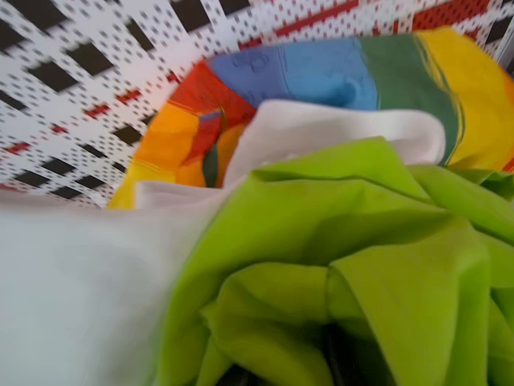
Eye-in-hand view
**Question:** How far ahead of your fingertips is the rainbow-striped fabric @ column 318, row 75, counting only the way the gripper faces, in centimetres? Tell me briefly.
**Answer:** Approx. 11.8 cm.

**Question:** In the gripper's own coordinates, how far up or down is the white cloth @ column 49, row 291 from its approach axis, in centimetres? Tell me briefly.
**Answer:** About 4.2 cm up.

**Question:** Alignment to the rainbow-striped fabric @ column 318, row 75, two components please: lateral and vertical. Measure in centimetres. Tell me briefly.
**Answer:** 1.8 cm right and 8.3 cm up in the tool frame.

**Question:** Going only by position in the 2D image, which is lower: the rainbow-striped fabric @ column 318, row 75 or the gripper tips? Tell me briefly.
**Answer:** In the 2D image, the gripper tips appear lower than the rainbow-striped fabric @ column 318, row 75.

